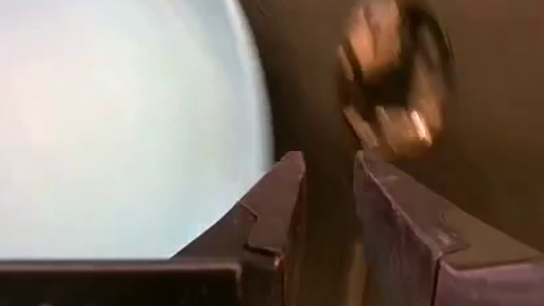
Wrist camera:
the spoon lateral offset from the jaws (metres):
right: 0.03
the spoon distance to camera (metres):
0.16
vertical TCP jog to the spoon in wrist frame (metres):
up: 0.01
